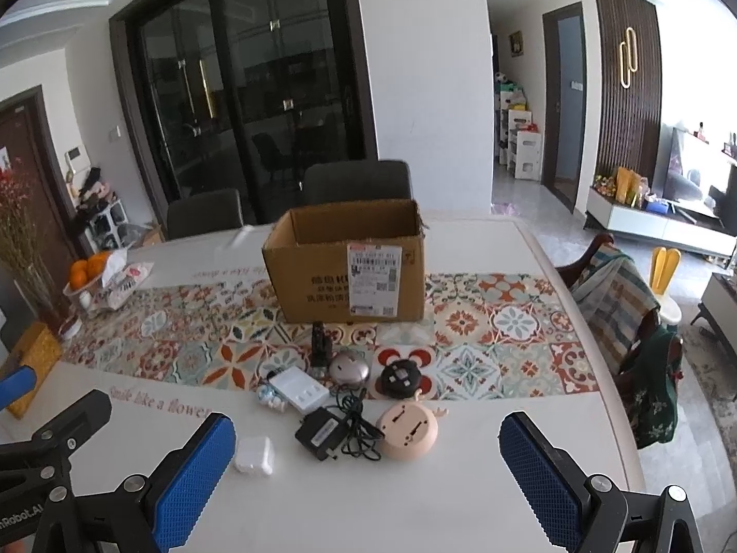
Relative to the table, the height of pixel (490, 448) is 0.0cm.
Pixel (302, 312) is 3.1cm above the table.
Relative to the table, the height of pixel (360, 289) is 7.4cm.
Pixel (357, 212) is 13.8cm above the table.
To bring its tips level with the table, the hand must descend 23.5cm.
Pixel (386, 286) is 7.9cm above the table.
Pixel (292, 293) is 7.1cm above the table.
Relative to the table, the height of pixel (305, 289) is 7.7cm.
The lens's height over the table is 34.9cm.
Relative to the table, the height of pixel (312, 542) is 0.0cm.
